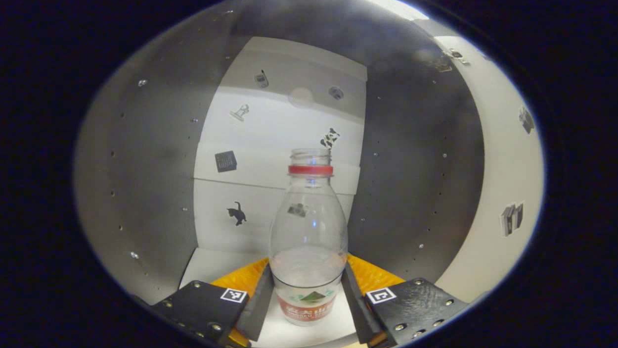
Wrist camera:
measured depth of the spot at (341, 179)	331 mm
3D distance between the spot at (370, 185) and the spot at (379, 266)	188 mm
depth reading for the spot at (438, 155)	170 mm
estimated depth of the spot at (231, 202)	262 mm
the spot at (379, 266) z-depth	228 mm
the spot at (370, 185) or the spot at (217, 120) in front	the spot at (217, 120)
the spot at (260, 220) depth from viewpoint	282 mm
